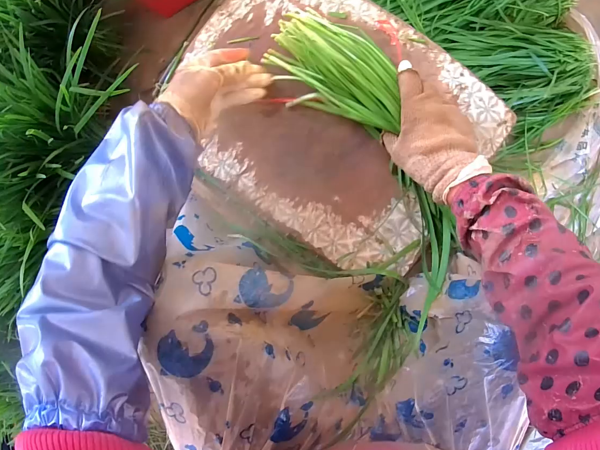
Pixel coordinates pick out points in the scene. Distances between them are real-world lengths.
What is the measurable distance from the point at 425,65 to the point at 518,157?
39.5cm

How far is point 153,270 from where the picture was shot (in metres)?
0.28

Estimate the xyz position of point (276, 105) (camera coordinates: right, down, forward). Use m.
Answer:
(-0.031, -0.152, 0.402)

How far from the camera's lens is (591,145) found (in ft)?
1.66

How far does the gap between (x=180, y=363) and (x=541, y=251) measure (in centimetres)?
31.5

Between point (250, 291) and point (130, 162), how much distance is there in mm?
157

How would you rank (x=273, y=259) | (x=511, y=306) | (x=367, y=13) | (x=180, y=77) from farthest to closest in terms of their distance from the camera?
(x=273, y=259)
(x=367, y=13)
(x=180, y=77)
(x=511, y=306)

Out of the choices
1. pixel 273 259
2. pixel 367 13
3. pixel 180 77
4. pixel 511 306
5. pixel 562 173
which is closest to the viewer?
pixel 511 306

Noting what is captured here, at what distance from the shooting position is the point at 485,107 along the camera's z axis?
0.36 metres

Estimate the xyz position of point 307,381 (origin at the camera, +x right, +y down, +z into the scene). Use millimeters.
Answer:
(6, 166, 322)

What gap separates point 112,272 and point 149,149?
4.26 inches

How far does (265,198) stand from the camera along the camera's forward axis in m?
0.43

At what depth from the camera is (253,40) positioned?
15.45 inches

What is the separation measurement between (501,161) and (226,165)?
546 millimetres

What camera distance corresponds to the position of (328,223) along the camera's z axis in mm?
425

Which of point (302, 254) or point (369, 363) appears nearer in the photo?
point (369, 363)

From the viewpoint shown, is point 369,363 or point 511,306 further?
point 369,363

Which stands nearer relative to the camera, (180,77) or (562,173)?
(180,77)

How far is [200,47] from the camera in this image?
40.2 cm

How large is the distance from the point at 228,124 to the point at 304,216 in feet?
0.53

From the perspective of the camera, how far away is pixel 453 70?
0.36 m

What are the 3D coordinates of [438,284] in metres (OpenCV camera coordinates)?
(0.165, 0.070, 0.365)

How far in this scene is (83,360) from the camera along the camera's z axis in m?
0.17
